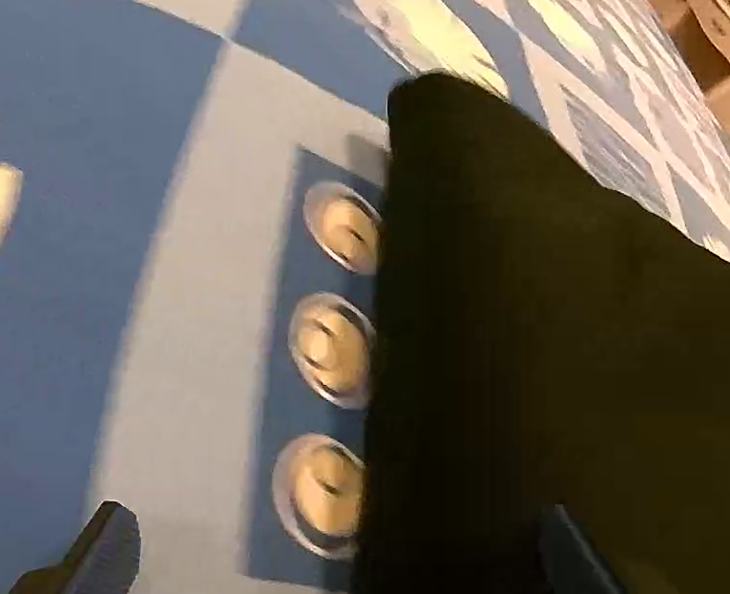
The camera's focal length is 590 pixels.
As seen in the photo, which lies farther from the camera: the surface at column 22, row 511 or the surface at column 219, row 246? The surface at column 219, row 246.
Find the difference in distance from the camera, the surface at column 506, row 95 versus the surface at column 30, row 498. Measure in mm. 254 millimetres.
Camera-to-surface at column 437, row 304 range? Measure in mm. 171 millimetres.
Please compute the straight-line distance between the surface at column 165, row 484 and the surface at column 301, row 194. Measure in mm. 117 millimetres.
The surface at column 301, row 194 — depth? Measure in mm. 211 millimetres.
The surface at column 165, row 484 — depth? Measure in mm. 135 millimetres.
